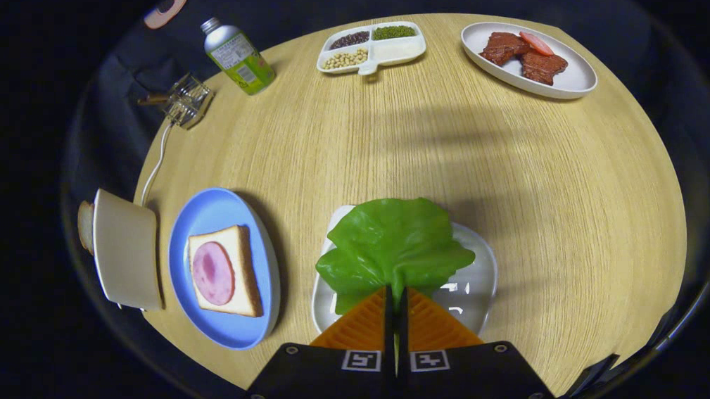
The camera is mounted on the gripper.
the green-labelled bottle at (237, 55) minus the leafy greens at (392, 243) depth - 3.8 in.
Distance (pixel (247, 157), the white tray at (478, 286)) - 11.8 in.
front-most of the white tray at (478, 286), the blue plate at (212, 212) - The white tray.
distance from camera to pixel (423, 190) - 7.3 in.
